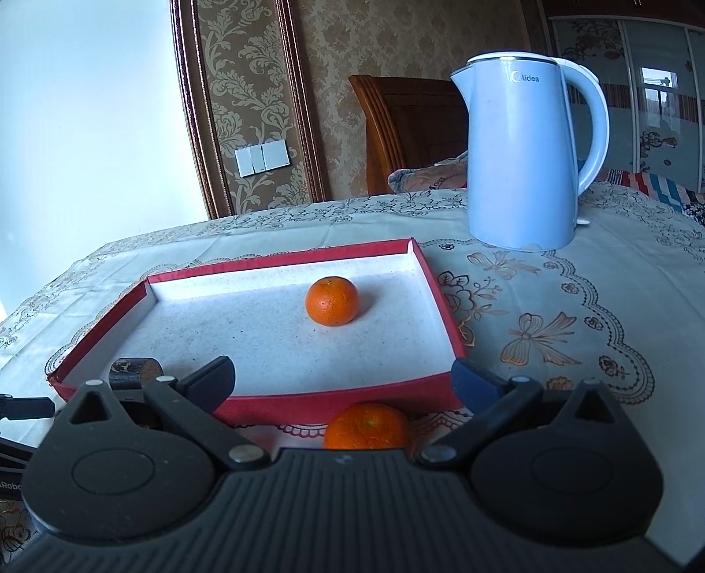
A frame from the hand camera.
Please report the distance between the lens and the spot at pixel <180, 466>. I need it in centimetres. Digits only.
=> 4.8
Is the spot at pixel <536, 27> at a shallower depth than the spot at pixel <374, 105>? Yes or no?
=> No.
Which of the spot at pixel <168, 125> or the spot at pixel <598, 405> is the shorter distance from the camera?
=> spot at pixel <598, 405>
Let me know how far beyond the spot at pixel <83, 142> the spot at pixel <358, 126> sits along the viewing direction. I need it in centimetres. Digits only.
=> 50.2
Measure how far the spot at pixel <598, 405> and the spot at pixel <374, 105> are from each other. I need it in centimetres. Digits only.
=> 125.9
how far apart the spot at pixel <83, 142> and the spot at pixel <536, 27>
I need it in centimetres. Digits only.
=> 321.7
If I drew a straight line from the spot at pixel <180, 466> to the spot at pixel <168, 125>, how long would it be (centimetres)? Digits only.
=> 103.8
